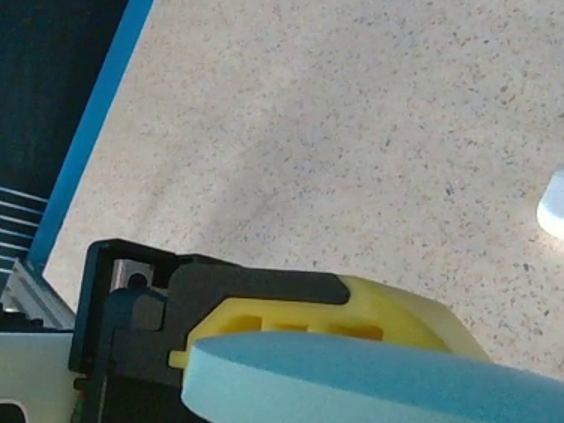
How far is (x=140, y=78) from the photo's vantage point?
0.679 m

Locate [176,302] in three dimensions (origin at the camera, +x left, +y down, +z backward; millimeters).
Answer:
(22, 19, -122)

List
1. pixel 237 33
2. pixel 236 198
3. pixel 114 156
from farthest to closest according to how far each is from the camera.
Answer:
pixel 114 156, pixel 237 33, pixel 236 198

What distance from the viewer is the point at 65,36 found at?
28.52 inches

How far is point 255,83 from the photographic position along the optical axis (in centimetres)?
55.0

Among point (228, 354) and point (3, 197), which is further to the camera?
point (3, 197)

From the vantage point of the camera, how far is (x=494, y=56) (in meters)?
0.405

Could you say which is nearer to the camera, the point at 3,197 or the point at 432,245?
the point at 432,245

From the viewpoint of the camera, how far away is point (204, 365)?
0.074 m

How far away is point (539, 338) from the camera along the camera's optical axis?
342mm

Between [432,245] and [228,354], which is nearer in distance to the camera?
[228,354]

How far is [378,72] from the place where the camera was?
46.3 cm

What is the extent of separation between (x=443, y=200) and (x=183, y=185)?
0.897 ft

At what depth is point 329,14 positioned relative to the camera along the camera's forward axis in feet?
1.679

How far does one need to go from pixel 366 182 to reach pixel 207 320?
33.9cm

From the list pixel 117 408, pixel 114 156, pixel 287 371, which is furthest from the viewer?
pixel 114 156

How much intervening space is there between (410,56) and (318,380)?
41.6 centimetres

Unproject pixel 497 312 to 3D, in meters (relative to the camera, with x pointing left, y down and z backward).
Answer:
(-0.130, 0.062, -0.361)

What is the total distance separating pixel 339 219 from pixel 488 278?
122 mm

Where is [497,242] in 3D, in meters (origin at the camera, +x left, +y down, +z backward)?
(-0.133, 0.019, -0.372)

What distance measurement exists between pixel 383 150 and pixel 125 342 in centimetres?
34.1

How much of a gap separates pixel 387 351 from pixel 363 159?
380mm

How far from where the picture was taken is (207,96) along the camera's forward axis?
59.2cm
